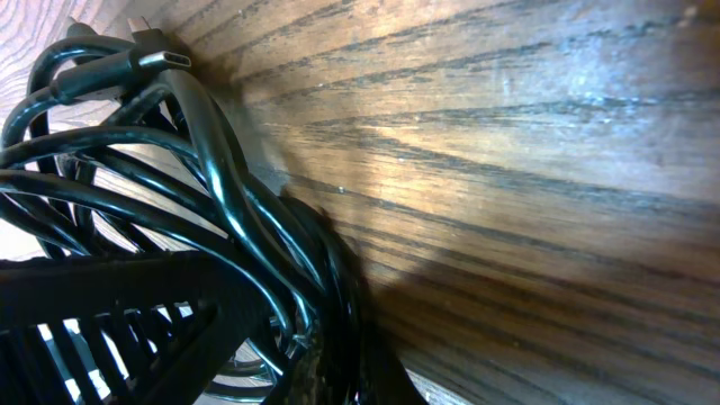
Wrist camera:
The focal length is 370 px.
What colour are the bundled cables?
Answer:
Black
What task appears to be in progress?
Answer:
Handling a bundle of cables
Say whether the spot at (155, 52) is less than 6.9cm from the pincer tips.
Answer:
no
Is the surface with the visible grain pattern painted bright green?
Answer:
No, the surface with the visible grain pattern is brown.
